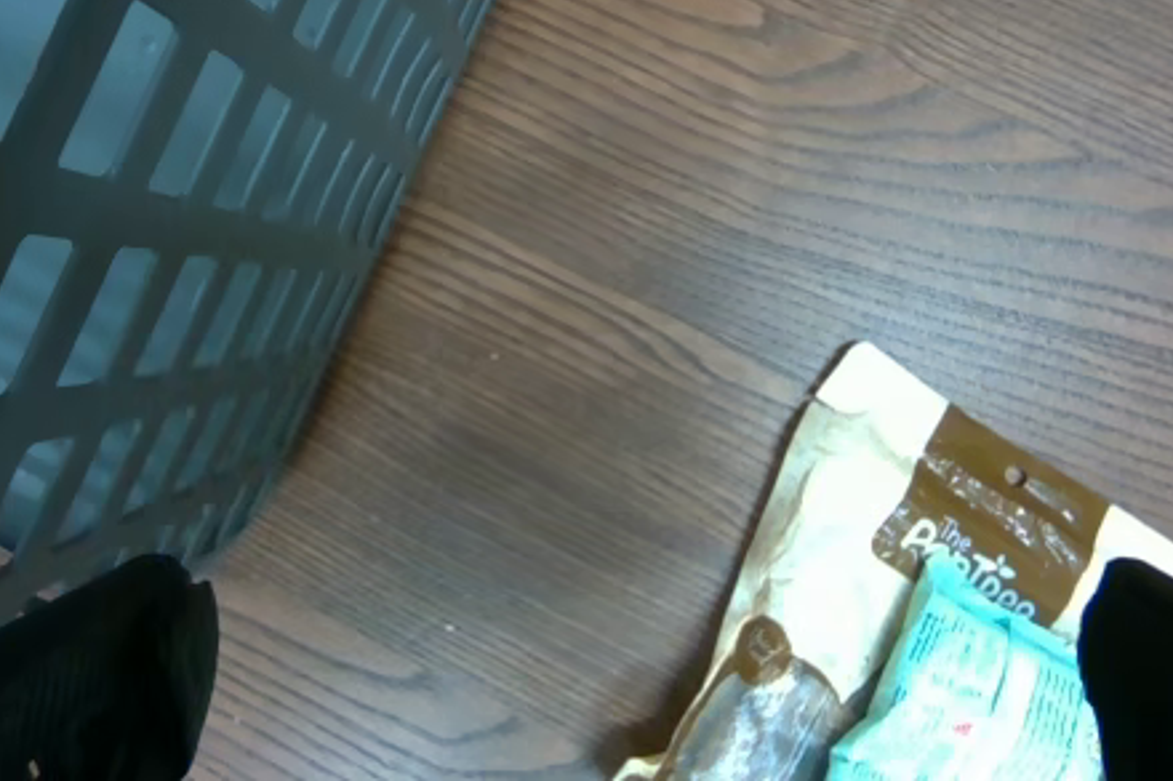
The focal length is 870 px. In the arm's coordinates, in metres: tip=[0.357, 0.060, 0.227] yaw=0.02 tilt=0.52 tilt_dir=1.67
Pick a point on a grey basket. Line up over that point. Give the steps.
Grey basket: pixel (94, 430)
Going straight down, the gripper lands at: (643, 429)
Gap right in the picture ≈ -0.109 m
Gap up in the picture ≈ 0.012 m
Picture right, in the arm's axes = (cos(yaw), sin(yaw)) = (cos(0.02), sin(0.02)) = (1.000, 0.020)
Picture up, in the arm's axes = (-sin(yaw), cos(yaw)) = (-0.020, 1.000)
Move = gap right × picture right + gap up × picture up = -0.109 × (1.000, 0.020) + 0.012 × (-0.020, 1.000) = (-0.109, 0.010) m
Target = tip + move = (0.357, 0.060) + (-0.109, 0.010) = (0.248, 0.070) m
Length of the move = √((-0.109)² + 0.010²) = 0.109 m
Already lined up (within 0.02 m)? 0.109 ≥ 0.02, so no
